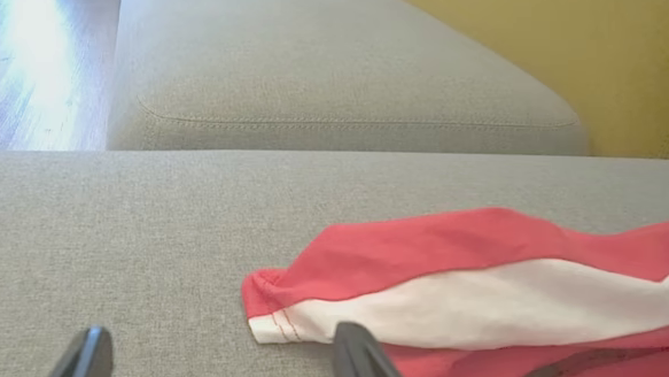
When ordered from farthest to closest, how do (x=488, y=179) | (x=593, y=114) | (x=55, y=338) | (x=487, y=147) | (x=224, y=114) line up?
(x=593, y=114) > (x=487, y=147) > (x=224, y=114) > (x=488, y=179) > (x=55, y=338)

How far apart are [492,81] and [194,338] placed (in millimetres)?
619

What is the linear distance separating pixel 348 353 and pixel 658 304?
0.570ft

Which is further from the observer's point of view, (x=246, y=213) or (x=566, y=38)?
(x=566, y=38)

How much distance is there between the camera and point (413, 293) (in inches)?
8.82

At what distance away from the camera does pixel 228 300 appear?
0.842 ft

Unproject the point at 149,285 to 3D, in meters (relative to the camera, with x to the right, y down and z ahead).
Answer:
(-0.088, 0.045, 0.257)

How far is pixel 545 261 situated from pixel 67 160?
12.54 inches

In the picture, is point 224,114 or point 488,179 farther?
point 224,114

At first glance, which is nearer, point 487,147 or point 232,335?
point 232,335

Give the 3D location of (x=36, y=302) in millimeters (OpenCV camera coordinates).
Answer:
(-136, 50, 235)

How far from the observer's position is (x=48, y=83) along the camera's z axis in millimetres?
1584

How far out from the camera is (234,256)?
289mm

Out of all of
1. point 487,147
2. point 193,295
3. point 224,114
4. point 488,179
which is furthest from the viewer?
point 487,147

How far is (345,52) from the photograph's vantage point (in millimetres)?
745

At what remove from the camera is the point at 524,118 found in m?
0.720

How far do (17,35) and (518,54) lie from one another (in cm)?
178.0

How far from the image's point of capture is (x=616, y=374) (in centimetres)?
22.5

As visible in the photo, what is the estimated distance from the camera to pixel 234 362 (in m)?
0.222

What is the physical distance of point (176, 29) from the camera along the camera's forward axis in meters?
0.794

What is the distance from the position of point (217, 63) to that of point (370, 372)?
62.0cm

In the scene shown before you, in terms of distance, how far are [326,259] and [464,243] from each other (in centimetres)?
5.5

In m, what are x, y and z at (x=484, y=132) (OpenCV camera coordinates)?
(0.163, -0.058, 0.688)
